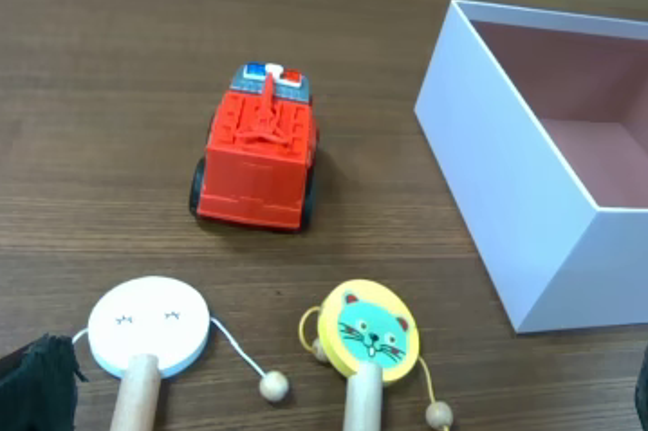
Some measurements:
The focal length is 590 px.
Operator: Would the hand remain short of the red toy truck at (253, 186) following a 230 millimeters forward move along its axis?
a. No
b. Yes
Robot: a
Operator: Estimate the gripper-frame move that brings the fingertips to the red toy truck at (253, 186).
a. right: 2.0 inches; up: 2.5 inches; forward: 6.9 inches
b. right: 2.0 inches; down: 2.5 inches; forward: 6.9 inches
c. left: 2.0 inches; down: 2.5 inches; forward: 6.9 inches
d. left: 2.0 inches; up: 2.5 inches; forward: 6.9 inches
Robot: c
